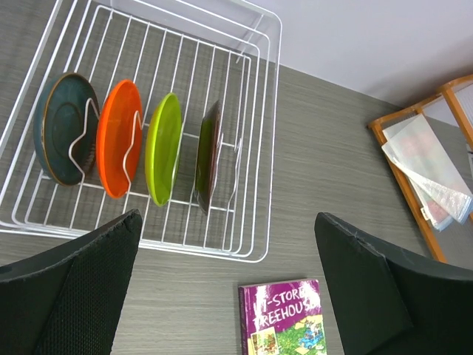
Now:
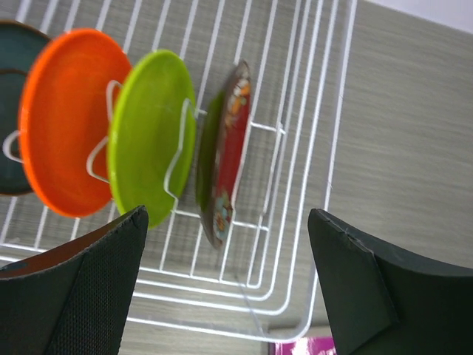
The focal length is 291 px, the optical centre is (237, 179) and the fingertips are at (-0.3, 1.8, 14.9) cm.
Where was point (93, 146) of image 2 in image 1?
[122, 154]
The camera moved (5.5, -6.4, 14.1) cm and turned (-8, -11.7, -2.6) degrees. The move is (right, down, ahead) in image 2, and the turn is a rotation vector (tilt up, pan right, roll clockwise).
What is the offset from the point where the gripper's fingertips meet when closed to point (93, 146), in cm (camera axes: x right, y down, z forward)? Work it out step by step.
Same point in image 1: (122, 154)
Lens distortion: small
With the camera's turn undone = (122, 154) rotated by (8, 11.7, 2.6) degrees = (187, 111)
Parallax in x = 187 - 93 = 94 px
Pixels from centre = 187 - 237 = -50 px
Depth = (focal length × move right - pixels from centre × move ahead) / parallax = (291 × 5.5 - (-50) × 14.1) / 94 = (1600.5 - (-705)) / 94 = 2305.5 / 94 = 24.5 cm
Right of the camera = (x - centre x) × depth / focal length = (93 - 237) × 24.5 / 291 = -12.1 cm
Down from the camera = (y - centre y) × depth / focal length = (146 - 179) × 24.5 / 291 = -2.8 cm
From the fingertips = (right, down, depth) - fingertips = (-12.1, -2.8, 24.5) - (-0.3, 1.8, 14.9) = (-11.8, -4.6, 9.6) cm
Between the fingers? no
